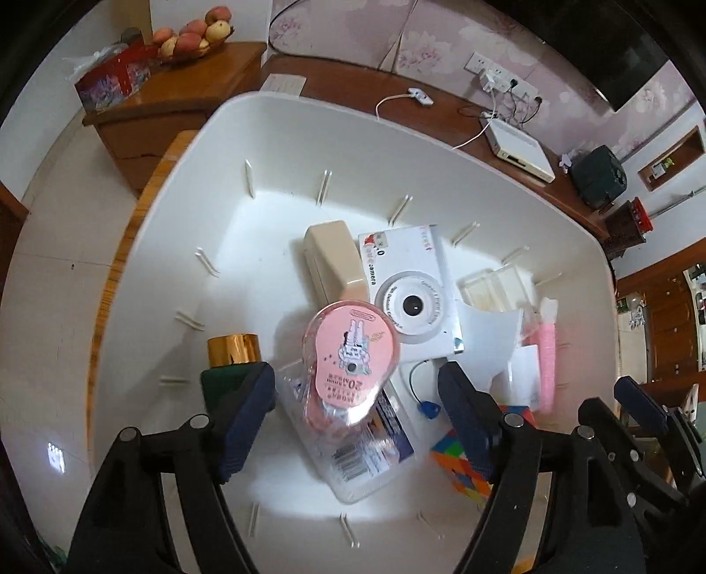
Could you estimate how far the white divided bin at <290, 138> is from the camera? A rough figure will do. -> It's about 14 centimeters away.
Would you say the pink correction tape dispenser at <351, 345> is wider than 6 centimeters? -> no
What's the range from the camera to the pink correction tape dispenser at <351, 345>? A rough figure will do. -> Close to 12 centimeters.
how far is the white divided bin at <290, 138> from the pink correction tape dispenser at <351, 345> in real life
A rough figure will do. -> Estimated: 13 centimeters.
